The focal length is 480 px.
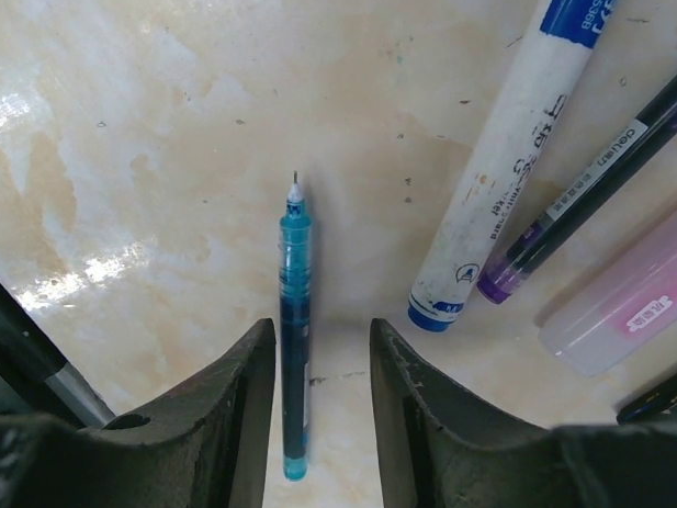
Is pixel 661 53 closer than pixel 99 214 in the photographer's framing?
Yes

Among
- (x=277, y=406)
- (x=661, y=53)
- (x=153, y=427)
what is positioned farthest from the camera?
(x=277, y=406)

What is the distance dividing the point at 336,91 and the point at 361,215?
1.37 inches

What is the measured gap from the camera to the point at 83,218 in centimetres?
14.6

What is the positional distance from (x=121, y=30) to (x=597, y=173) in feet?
0.410

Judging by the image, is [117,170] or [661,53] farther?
[117,170]

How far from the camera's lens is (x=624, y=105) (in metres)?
0.117

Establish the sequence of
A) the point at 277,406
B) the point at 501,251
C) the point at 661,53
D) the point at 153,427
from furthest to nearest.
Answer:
the point at 277,406
the point at 501,251
the point at 661,53
the point at 153,427

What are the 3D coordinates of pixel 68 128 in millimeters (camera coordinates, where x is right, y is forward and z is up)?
(-76, 133, 35)

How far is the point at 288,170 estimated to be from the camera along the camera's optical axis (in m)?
0.133

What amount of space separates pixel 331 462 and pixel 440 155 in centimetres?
13.1

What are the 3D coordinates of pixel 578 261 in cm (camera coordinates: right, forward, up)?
(7.0, 13.7, -0.2)

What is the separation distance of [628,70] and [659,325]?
0.223 feet

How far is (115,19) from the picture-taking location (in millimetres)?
118

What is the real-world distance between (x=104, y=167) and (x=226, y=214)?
0.038 meters

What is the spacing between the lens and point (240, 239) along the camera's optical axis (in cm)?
14.5

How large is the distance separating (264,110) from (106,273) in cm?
7.8

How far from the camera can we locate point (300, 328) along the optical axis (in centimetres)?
15.1

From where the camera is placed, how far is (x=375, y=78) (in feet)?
0.391

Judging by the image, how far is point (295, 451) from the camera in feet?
0.582

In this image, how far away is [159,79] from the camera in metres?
0.124

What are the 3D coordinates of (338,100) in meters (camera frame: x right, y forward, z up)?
(0.000, 0.123, 0.039)

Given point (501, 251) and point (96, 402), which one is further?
point (96, 402)
